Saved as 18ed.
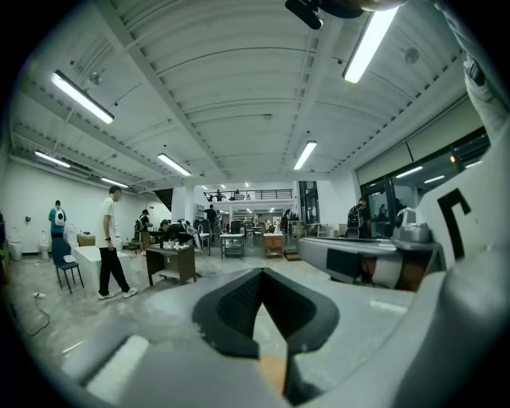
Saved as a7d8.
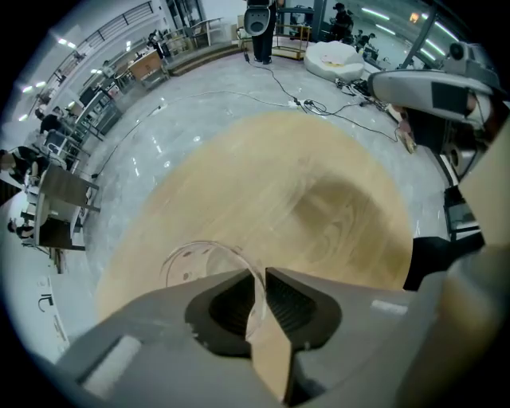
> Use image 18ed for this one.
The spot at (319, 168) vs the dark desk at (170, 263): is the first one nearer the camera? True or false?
False.
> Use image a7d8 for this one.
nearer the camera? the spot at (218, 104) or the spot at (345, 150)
spot at (345, 150)
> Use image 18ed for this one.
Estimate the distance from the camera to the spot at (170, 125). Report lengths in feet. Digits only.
5.2
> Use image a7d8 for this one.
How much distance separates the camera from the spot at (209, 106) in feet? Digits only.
3.0
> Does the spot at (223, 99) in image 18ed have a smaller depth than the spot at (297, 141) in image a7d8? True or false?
False.
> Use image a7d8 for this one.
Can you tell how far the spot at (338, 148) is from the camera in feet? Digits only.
0.7
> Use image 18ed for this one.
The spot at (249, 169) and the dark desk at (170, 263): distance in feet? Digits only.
10.4
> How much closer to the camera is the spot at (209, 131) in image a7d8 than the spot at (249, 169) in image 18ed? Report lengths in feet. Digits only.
9.4
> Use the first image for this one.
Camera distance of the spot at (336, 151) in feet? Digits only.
8.4
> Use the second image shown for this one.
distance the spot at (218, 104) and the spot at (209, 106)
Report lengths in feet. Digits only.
0.3
